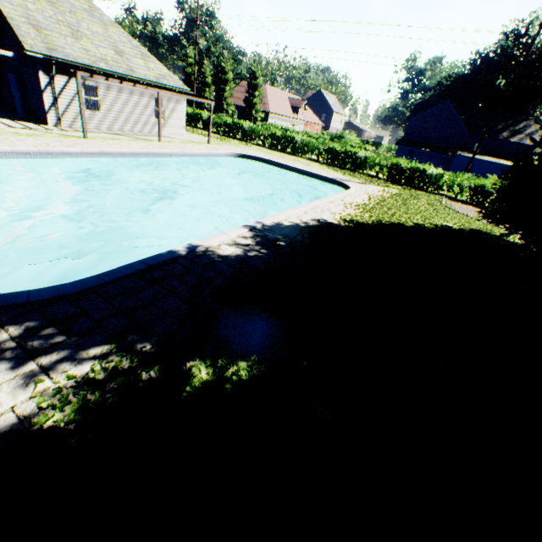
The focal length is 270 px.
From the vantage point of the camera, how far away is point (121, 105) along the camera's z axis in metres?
18.5

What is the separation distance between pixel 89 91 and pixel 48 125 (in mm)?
3423

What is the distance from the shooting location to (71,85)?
1584cm

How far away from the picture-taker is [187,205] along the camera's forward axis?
645 inches

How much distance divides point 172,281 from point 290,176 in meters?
17.7

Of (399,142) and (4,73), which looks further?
(399,142)

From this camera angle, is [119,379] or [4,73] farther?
[4,73]

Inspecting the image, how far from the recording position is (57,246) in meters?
9.16

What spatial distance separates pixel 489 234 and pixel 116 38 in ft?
85.4

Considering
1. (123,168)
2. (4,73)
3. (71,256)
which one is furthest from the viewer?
(4,73)

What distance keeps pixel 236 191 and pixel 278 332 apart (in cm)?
1998

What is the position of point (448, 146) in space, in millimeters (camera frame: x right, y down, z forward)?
(32489, -22874, 49625)

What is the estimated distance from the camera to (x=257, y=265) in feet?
20.4

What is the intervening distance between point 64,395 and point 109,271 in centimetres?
249

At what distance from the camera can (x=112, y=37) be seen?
60.0ft

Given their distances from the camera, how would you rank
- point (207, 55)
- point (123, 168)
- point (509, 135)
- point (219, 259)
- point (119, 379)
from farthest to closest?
1. point (207, 55)
2. point (509, 135)
3. point (123, 168)
4. point (219, 259)
5. point (119, 379)

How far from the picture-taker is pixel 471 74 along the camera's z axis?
5516 centimetres

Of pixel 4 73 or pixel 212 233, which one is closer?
pixel 212 233

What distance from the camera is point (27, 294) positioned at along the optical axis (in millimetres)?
4016

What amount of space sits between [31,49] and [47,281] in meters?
14.5

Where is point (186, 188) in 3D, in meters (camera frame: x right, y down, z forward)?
(-5.75, -5.63, 18.48)

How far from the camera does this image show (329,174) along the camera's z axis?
2097cm

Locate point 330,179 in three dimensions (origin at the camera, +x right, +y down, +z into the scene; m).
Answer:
(4.24, -6.47, 19.25)
